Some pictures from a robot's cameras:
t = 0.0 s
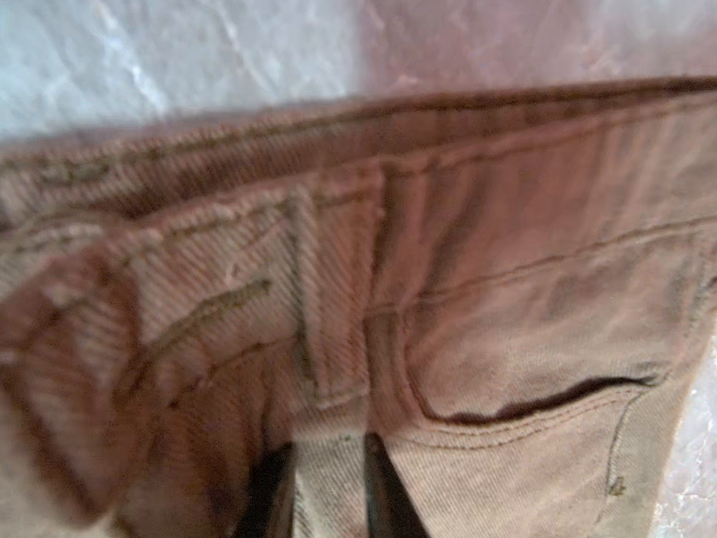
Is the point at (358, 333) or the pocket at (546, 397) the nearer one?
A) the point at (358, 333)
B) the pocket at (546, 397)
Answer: A
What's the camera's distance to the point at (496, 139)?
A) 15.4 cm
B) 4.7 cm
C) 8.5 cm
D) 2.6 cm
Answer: C
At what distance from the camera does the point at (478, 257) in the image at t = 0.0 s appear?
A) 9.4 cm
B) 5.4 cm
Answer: A
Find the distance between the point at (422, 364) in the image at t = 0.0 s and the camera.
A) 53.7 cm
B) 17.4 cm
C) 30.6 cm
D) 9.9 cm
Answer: D
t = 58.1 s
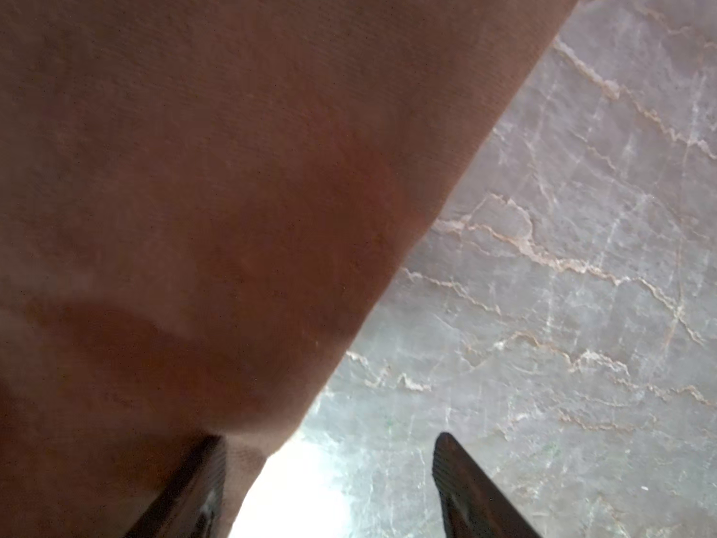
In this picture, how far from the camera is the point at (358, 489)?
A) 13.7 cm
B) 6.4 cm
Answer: A
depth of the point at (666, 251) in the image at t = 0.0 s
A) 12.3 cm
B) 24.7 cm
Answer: A
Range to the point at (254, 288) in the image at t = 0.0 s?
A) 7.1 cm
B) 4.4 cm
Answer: A
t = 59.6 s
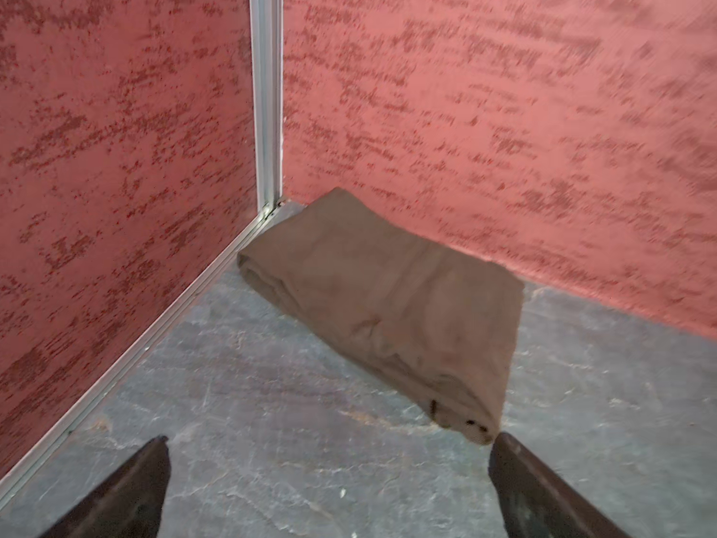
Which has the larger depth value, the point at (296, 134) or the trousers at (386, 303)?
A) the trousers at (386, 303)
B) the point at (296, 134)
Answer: B
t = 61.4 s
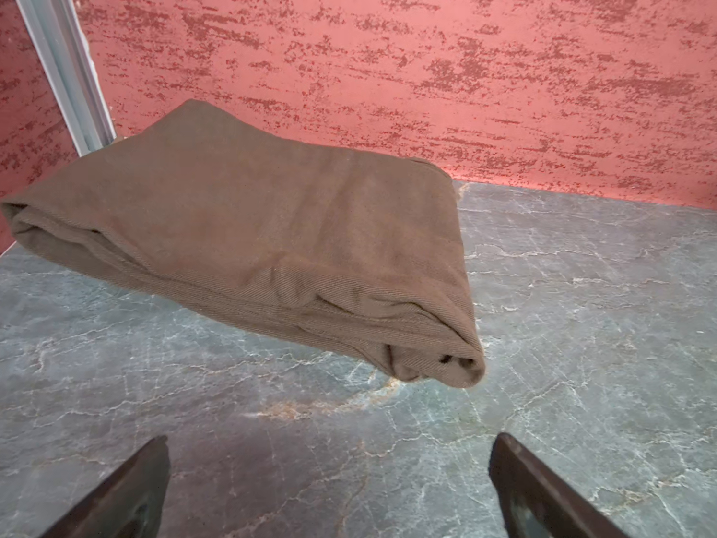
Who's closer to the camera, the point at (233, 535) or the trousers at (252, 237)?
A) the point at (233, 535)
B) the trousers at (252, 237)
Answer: A
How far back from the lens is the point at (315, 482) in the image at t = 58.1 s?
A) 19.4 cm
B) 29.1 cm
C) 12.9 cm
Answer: C
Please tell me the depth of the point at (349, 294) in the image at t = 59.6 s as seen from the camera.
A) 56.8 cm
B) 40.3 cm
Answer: B
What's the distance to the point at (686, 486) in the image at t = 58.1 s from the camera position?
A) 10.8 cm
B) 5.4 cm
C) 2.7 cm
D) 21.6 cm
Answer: D
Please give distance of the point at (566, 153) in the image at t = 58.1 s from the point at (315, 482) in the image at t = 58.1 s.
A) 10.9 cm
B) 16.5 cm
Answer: B
